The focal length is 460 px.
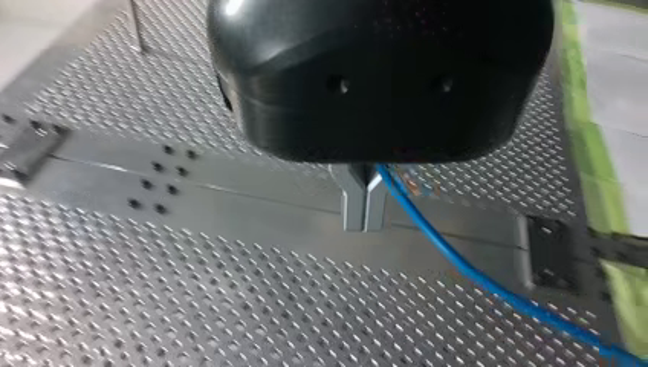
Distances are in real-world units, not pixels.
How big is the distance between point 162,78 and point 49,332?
0.39 m

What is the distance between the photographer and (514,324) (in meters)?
0.47

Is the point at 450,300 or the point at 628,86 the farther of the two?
the point at 628,86

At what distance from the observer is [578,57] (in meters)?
0.82

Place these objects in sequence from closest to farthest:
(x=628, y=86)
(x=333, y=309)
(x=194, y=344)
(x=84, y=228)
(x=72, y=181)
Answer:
(x=194, y=344) < (x=333, y=309) < (x=84, y=228) < (x=72, y=181) < (x=628, y=86)

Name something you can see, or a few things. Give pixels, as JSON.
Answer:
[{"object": "cable", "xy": [460, 268]}]

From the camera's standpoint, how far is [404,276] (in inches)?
19.65

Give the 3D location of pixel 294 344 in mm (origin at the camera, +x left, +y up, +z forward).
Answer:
(33, -138, 437)

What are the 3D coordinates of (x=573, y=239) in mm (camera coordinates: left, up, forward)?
(-289, -49, 552)

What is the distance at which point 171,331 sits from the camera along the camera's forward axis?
0.44 metres

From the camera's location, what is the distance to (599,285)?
0.51 meters

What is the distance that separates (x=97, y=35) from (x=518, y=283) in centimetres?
69.9

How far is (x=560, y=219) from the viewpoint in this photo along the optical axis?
57.0cm

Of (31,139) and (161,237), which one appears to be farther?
(31,139)

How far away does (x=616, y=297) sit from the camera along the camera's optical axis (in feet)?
1.66

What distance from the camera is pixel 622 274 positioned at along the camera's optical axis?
522 millimetres

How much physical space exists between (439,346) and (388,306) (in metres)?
0.06

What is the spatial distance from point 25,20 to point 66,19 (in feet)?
0.21
